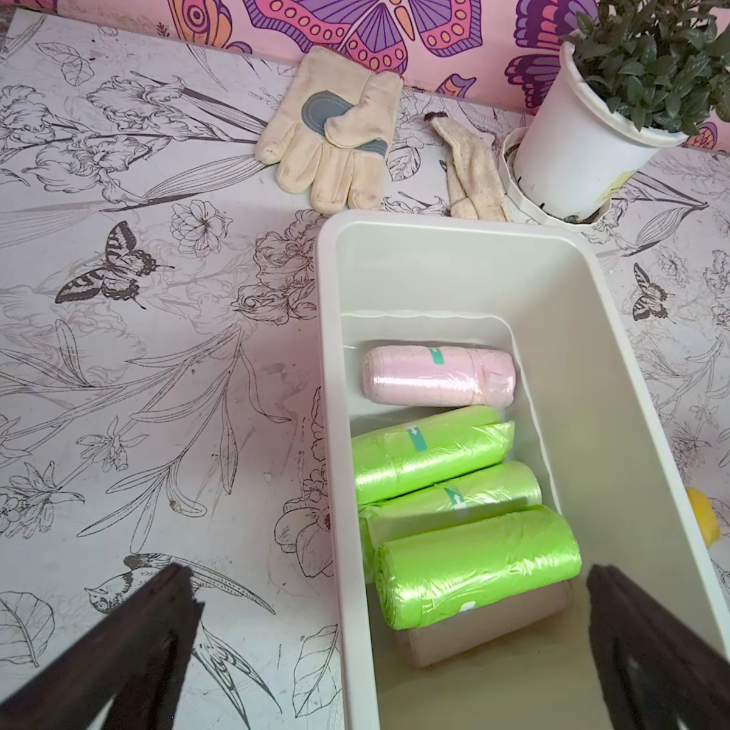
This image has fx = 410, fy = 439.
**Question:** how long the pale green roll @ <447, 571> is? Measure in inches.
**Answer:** about 5.4in

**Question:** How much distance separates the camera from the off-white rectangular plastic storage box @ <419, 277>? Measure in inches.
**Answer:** about 12.2in

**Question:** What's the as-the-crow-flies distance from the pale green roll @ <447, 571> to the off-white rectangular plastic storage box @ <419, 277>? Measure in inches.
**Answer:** about 7.5in

